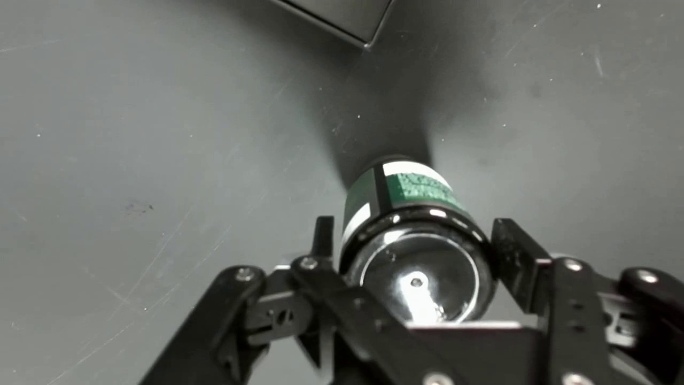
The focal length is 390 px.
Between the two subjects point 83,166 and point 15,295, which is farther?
point 15,295

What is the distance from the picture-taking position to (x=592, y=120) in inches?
9.91

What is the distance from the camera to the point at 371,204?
0.163m

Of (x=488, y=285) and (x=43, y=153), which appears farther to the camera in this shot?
(x=43, y=153)

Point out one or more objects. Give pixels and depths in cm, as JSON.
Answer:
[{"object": "bottle", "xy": [419, 235], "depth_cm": 14.5}]

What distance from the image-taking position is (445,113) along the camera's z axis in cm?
25.1

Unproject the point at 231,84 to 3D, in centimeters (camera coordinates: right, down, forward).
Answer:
(-7.1, -6.9, 24.6)

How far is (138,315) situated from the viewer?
1.020ft

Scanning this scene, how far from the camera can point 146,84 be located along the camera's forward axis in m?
0.247

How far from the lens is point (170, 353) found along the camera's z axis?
8.4 centimetres

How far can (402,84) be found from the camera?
245mm

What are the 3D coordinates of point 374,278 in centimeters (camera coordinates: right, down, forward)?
(1.2, 3.2, 15.0)

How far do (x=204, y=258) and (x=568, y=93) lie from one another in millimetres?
272

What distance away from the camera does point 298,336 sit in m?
0.120

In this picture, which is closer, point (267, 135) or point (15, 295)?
point (267, 135)

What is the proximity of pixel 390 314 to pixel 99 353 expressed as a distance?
33.5 centimetres

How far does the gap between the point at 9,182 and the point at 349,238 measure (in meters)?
0.262

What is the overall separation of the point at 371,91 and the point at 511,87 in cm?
8.8
